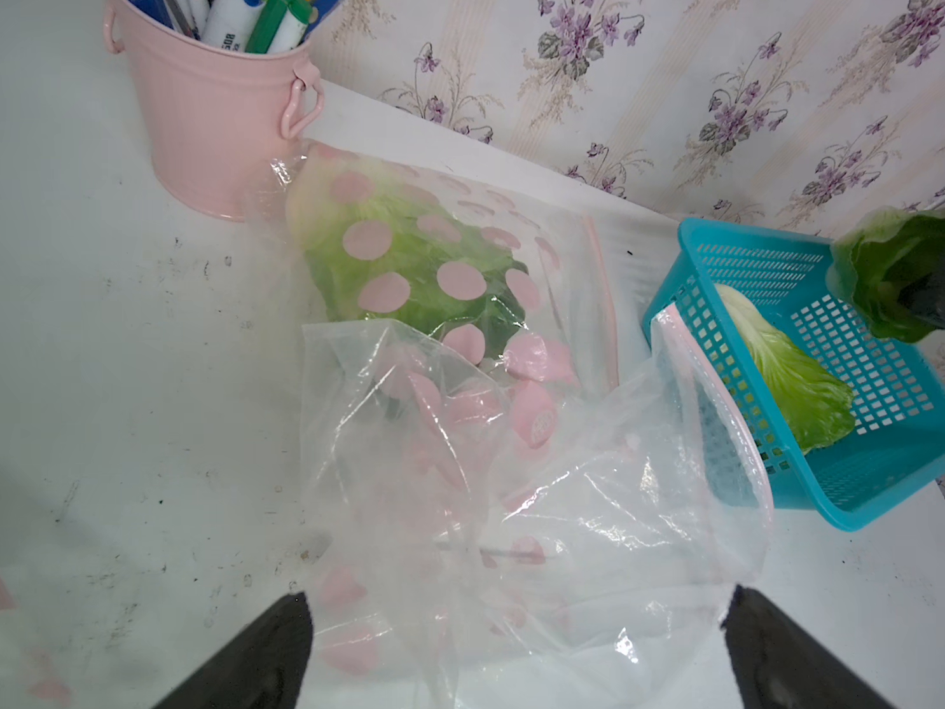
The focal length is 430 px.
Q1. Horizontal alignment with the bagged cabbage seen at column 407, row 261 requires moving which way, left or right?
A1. To reach the bagged cabbage seen at column 407, row 261, the hand has to go left.

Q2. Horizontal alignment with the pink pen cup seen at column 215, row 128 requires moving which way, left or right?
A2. To reach the pink pen cup seen at column 215, row 128, the hand has to go left.

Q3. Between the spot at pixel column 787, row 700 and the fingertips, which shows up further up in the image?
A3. In the image, the fingertips appear further up.

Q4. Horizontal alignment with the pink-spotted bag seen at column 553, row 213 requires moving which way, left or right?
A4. To reach the pink-spotted bag seen at column 553, row 213, the hand has to go right.

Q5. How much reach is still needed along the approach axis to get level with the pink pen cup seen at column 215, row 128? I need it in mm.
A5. Ignoring sideways offset, the pink pen cup seen at column 215, row 128 is ahead of the fingertips along the tool axis by 216 mm.

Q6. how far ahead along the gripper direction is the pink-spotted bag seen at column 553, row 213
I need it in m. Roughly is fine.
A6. The pink-spotted bag seen at column 553, row 213 lies ahead of the gripper tips, along the gripper axis, by 0.43 m.

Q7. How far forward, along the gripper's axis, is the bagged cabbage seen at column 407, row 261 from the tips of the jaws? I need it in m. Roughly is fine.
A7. Looking down the gripper's axis, the fingertips are behind the bagged cabbage seen at column 407, row 261 by 0.16 m.

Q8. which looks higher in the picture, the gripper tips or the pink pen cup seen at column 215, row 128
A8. The pink pen cup seen at column 215, row 128 is higher in the picture.

